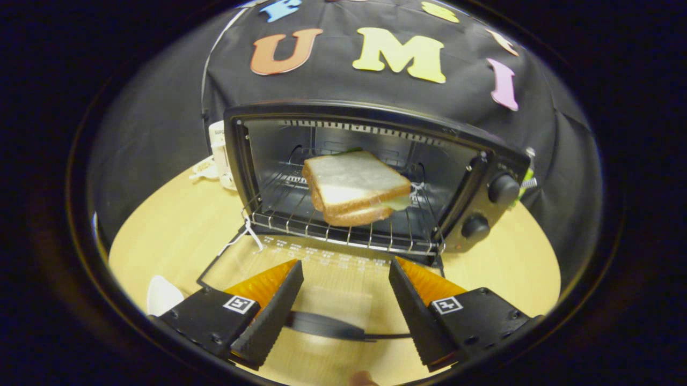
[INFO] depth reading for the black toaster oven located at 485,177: 12.1 cm
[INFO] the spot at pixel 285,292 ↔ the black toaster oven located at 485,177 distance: 19.4 cm
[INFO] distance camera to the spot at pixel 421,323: 6.3 cm
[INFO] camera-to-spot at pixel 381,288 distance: 18.0 cm
